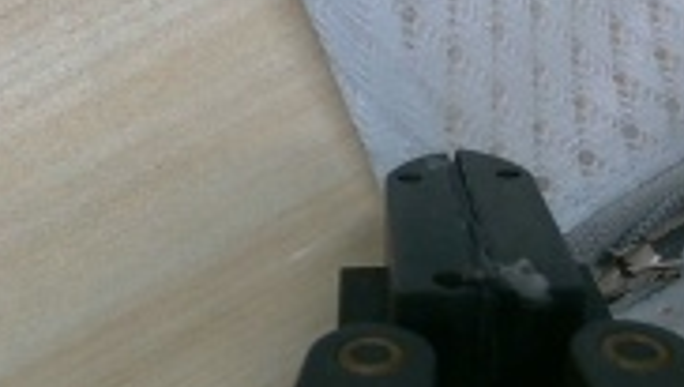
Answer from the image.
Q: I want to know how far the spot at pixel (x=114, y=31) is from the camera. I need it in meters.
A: 0.114 m
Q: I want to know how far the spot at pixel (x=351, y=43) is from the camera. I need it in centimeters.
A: 11.5 cm
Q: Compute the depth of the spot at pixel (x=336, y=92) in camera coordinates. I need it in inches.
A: 4.6 in
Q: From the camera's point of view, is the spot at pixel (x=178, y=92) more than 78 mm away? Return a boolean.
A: True
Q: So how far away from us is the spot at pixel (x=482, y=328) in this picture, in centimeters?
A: 7.3 cm
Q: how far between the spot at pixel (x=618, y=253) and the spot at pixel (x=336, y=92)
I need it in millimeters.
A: 44 mm
